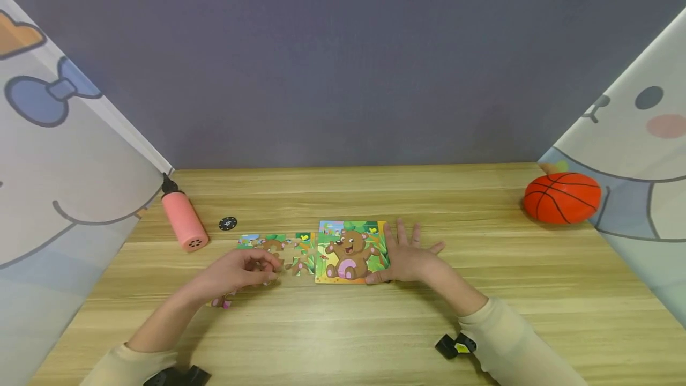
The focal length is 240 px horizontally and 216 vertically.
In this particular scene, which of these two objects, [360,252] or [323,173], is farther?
[323,173]

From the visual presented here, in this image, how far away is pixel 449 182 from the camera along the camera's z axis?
63.1cm

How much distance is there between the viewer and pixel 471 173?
0.654m

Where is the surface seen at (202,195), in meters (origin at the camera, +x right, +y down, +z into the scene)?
(-0.351, 0.008, 0.597)

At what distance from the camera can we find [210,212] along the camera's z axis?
558 millimetres

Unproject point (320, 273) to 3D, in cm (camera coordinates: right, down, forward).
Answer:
(-4.7, 16.8, 45.3)

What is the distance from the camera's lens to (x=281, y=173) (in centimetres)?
66.6

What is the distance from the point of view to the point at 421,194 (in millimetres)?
598

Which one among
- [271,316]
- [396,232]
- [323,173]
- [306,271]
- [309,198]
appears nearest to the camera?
[271,316]

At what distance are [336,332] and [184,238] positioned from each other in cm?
34.2

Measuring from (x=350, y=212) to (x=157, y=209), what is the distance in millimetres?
441

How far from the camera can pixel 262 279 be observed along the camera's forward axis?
0.398m

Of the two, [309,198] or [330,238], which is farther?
[309,198]

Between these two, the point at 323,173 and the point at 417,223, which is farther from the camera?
the point at 323,173

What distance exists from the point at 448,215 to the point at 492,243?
4.10 inches

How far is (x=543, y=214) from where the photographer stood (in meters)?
0.493

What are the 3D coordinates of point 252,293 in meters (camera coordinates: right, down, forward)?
(-0.165, 0.199, 0.429)

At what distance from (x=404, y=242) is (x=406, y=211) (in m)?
0.108

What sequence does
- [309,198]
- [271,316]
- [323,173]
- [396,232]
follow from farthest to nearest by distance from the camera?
[323,173] → [309,198] → [396,232] → [271,316]

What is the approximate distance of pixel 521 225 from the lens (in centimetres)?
53.2

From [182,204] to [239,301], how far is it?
264 mm

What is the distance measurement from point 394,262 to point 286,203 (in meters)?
0.292

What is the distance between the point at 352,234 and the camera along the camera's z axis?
0.512 meters
